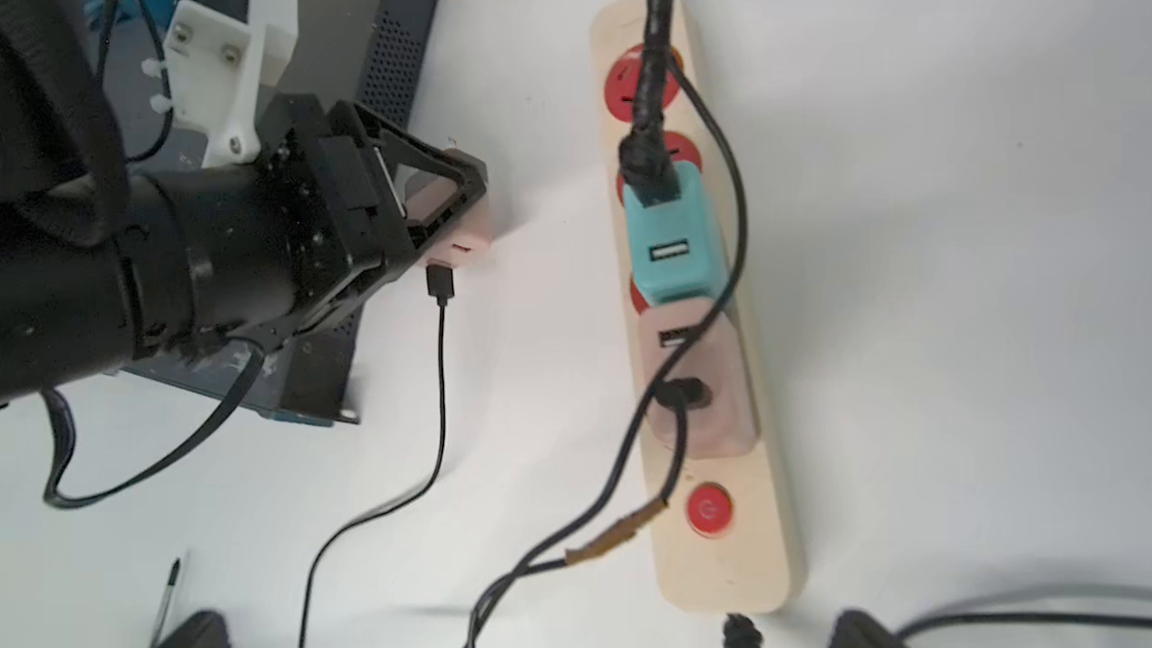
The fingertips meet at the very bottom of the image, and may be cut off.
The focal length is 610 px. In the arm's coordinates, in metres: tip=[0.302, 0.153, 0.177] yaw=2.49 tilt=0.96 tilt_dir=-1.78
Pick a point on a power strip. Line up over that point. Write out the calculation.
Power strip: pixel (724, 531)
Where the gripper would land: (740, 594)
Gap right in the picture ~ -0.003 m
Gap up in the picture ~ 0.019 m
Picture right, in the arm's axes = (cos(yaw), sin(yaw)) = (cos(2.49), sin(2.49)) = (-0.795, 0.606)
Picture up, in the arm's axes = (-sin(yaw), cos(yaw)) = (-0.606, -0.795)
Move = gap right * picture right + gap up * picture up = -0.003 * (-0.795, 0.606) + 0.019 * (-0.606, -0.795) = (-0.009, -0.017) m
Target = tip + move = (0.302, 0.153) + (-0.009, -0.017) = (0.293, 0.136) m
Length of the move = sqrt((-0.009)**2 + (-0.017)**2) = 0.019 m
Lined up to begin with (within 0.02 m)? 0.019 < 0.02, so yes
